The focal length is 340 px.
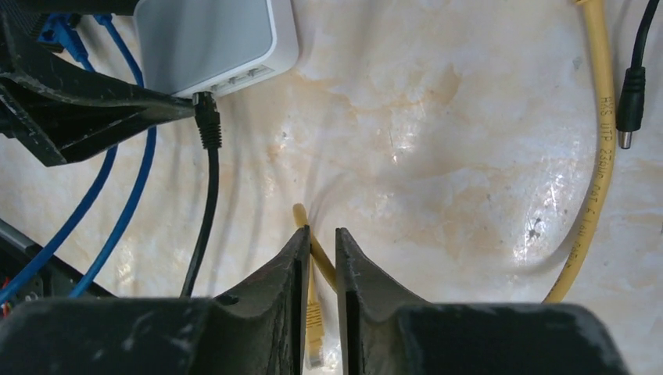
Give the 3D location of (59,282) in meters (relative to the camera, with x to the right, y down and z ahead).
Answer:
(-0.306, 0.104, 0.374)

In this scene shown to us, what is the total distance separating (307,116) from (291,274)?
13.6cm

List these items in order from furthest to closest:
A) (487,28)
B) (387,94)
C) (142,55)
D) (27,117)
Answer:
(142,55) → (387,94) → (487,28) → (27,117)

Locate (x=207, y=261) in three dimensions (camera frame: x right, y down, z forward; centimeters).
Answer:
(-10.2, 5.9, 27.6)

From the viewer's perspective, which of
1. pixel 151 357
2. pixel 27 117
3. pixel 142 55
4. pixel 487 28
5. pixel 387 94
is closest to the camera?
pixel 151 357

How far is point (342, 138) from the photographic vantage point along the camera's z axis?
203mm

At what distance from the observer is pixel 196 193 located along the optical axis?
0.26 metres

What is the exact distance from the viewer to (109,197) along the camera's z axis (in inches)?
12.14

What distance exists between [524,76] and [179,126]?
22.7 centimetres

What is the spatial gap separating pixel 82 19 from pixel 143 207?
158 millimetres

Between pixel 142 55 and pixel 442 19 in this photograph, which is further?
pixel 142 55

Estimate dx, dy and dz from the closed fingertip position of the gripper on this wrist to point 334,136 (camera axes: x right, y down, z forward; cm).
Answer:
(0.5, -5.3, 5.6)

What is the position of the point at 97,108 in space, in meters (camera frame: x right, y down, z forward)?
(-0.121, -0.042, 0.173)

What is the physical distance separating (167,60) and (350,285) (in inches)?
7.45

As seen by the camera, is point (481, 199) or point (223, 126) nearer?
point (481, 199)

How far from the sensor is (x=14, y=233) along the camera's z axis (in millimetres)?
396

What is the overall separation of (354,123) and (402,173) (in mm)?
40

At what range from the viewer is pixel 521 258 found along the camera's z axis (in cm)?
17.9

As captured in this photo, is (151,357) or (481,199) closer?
(151,357)

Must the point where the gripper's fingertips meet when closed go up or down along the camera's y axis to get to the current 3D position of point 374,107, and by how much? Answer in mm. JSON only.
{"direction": "up", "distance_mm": 67}

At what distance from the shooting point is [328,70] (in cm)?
19.7

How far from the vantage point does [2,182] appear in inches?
14.92

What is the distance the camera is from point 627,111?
0.14m

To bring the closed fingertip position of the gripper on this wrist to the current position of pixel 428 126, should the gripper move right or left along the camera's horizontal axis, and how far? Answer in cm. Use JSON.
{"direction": "right", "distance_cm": 5.6}

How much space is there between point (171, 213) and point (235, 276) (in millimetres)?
76

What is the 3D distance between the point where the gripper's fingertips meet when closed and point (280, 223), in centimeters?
9.3

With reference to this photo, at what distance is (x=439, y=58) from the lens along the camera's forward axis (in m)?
0.17
